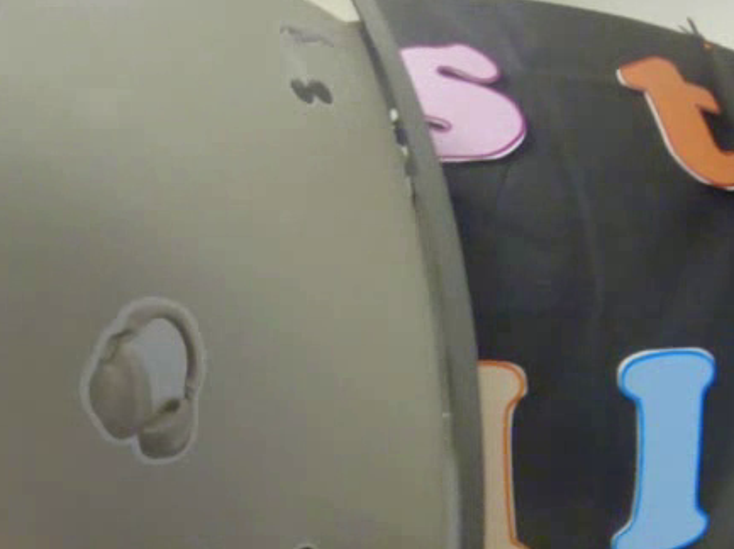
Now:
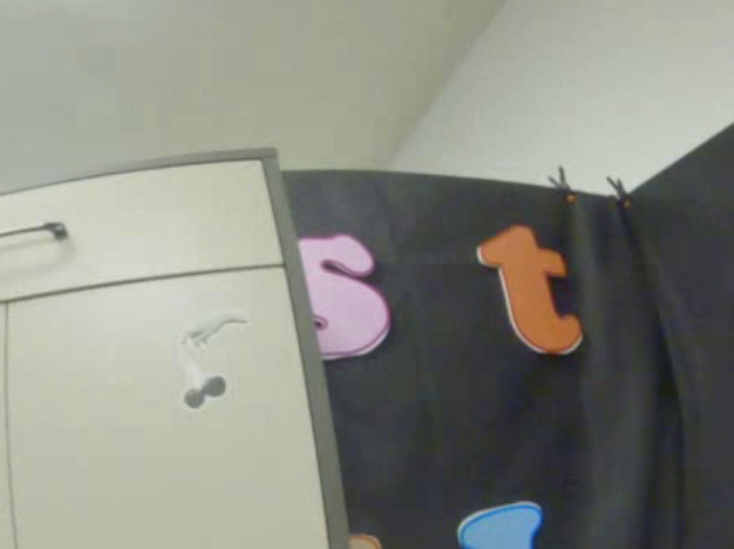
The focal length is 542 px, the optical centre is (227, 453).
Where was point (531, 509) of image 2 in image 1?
[702, 357]
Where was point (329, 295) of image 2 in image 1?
[448, 99]
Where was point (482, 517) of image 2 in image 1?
[646, 359]
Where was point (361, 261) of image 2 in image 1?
[484, 69]
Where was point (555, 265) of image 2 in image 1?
[707, 101]
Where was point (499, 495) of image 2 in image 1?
[665, 336]
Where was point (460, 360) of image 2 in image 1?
[612, 179]
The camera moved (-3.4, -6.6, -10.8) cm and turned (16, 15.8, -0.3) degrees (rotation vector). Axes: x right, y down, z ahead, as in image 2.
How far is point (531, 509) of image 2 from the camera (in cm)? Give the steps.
In image 1: (702, 357)
Lens distortion: too large to triangulate
Depth ≈ 72.3 cm
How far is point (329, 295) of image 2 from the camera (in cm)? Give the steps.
In image 1: (448, 99)
Lens distortion: too large to triangulate
Depth ≈ 79.4 cm
